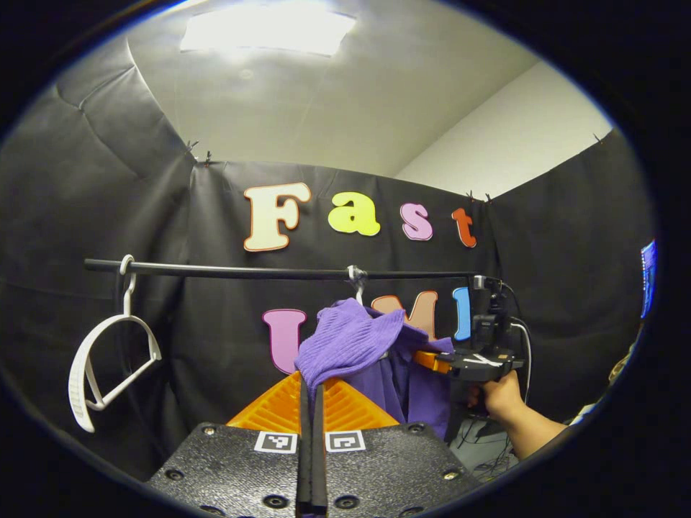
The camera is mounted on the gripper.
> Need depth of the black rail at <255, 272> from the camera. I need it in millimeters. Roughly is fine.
290
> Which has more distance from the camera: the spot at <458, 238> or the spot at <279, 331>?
spot at <458, 238>
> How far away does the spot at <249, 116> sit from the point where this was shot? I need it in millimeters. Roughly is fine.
1458
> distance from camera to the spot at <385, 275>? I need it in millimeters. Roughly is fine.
423
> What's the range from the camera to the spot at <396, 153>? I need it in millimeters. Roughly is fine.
2161
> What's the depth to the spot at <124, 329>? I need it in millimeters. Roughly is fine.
295
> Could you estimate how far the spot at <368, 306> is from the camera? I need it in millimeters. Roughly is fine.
778
